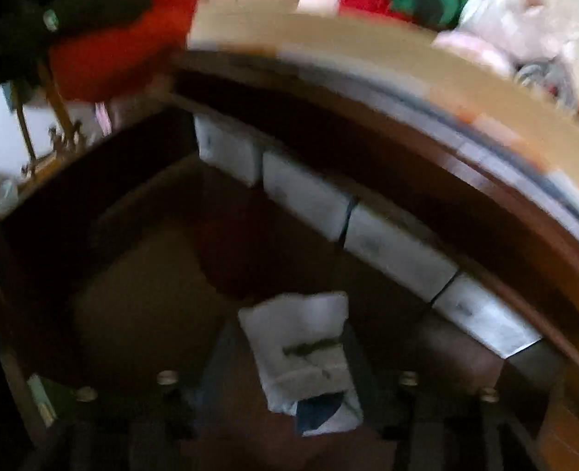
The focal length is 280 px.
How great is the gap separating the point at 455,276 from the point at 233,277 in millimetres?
168

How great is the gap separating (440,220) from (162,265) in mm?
213

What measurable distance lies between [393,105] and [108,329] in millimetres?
244

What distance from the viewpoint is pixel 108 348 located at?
0.178m

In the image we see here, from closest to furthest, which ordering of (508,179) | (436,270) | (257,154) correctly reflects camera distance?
(508,179) → (436,270) → (257,154)

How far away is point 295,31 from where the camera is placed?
121 mm

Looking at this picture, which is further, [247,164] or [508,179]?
[247,164]

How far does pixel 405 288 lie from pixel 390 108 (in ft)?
0.535

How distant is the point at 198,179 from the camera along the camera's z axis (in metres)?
0.291

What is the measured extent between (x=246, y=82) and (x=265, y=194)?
0.153 meters

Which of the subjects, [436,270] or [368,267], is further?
[368,267]

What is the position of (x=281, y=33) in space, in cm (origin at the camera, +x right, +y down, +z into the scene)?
(-0.4, -11.1, 12.7)

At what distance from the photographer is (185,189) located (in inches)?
11.11

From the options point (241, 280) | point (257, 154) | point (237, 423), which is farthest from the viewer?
point (257, 154)

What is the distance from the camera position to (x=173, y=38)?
85 millimetres

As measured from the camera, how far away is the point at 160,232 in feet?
0.813

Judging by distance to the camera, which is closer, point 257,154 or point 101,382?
point 101,382

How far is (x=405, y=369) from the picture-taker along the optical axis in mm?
178

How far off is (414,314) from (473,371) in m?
0.072

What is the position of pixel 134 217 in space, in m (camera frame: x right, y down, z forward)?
(-0.157, -0.020, 0.258)

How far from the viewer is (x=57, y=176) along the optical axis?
191 mm

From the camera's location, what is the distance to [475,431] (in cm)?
4.7

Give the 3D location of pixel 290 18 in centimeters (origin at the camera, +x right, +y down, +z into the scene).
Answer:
(0.1, -11.4, 11.7)
